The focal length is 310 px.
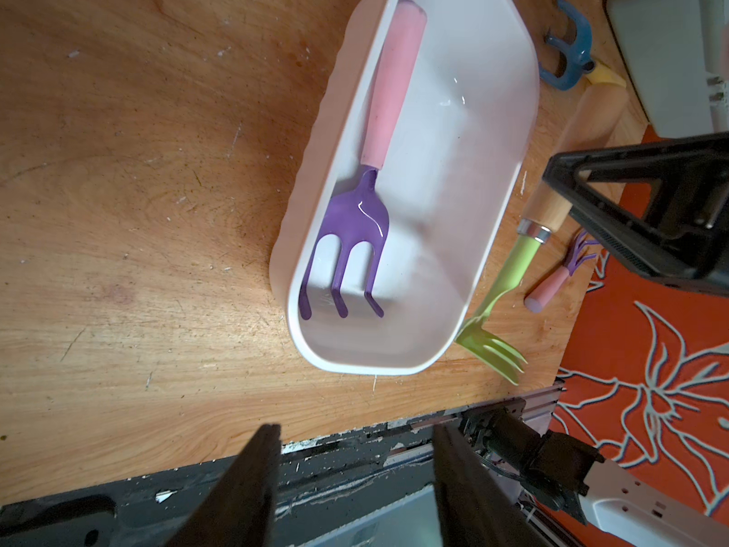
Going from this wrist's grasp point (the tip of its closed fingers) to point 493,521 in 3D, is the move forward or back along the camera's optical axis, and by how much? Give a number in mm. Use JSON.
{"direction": "back", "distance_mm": 37}

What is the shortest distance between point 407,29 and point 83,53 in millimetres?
179

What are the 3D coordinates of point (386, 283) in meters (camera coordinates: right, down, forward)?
(0.020, 0.008, 0.284)

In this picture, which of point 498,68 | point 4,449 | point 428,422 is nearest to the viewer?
point 4,449

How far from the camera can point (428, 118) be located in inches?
10.16

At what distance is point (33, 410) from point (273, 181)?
0.174m

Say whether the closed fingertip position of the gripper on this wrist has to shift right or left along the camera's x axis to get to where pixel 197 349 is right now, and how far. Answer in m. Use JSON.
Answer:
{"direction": "left", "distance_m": 0.106}

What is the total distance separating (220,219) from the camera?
18.5 centimetres

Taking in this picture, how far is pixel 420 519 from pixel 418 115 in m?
0.506

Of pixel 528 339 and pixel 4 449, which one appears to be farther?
pixel 528 339

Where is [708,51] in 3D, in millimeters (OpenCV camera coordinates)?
(432, -262, 395)

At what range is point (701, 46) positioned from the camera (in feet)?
1.286

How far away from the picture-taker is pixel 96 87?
136mm

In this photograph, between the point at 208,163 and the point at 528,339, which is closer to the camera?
the point at 208,163

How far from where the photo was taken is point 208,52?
0.158 meters

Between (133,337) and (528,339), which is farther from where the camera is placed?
(528,339)

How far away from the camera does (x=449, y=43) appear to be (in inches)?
8.78

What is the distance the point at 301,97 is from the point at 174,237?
11.4 centimetres

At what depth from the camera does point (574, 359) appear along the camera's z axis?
71.9cm

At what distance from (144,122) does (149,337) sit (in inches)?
4.43

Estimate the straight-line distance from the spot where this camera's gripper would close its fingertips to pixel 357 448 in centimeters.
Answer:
26.7

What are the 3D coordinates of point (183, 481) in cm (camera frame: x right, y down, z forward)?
(-13.1, 14.0, 21.9)

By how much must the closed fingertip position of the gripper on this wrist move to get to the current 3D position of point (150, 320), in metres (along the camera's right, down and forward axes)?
(-0.123, -0.022, 0.080)

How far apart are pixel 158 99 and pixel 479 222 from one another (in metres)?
0.234

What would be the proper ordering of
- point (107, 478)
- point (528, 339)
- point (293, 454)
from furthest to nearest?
1. point (528, 339)
2. point (293, 454)
3. point (107, 478)

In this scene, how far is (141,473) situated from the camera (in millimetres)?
197

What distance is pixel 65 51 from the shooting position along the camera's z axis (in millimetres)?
127
